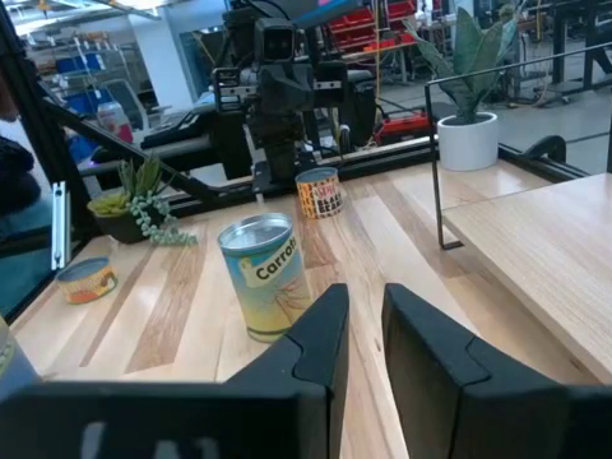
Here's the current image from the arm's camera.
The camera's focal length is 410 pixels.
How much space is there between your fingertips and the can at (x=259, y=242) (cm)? 23.8 cm
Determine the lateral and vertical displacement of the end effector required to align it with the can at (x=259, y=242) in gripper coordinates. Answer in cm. left 6.9 cm, down 7.2 cm
